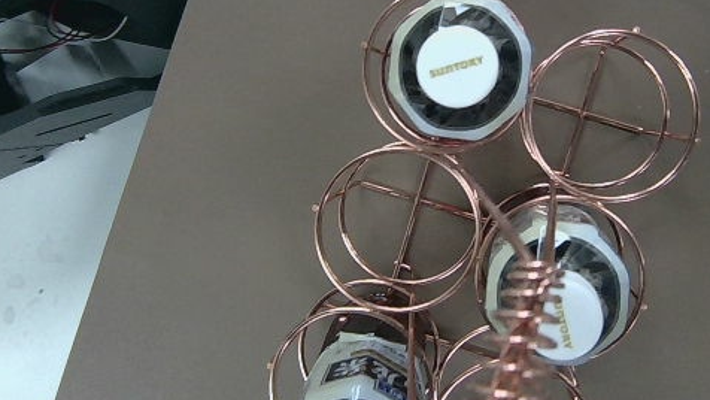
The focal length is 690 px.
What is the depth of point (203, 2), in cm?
44.8
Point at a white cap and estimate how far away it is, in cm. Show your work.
Location: (458, 61)
Edges: (416, 67), (498, 67)
Span in pixels = 498 - 416 = 82 px
Real span ~ 3.6 cm
Depth = focal length * real span / span in pixels = 690 * 3.6 / 82 = 30.3 cm
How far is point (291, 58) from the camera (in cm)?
44.8
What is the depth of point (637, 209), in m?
0.44
